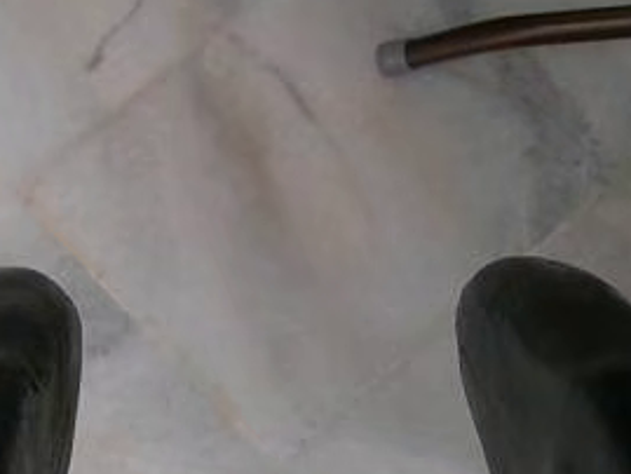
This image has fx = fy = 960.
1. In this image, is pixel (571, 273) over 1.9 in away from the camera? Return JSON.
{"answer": true}
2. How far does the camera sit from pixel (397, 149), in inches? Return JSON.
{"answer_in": 28.1}
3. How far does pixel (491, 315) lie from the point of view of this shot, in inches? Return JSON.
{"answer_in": 3.9}
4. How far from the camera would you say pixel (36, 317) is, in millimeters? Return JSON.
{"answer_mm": 85}
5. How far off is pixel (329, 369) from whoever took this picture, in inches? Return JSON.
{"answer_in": 26.3}
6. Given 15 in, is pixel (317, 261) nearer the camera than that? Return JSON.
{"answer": false}
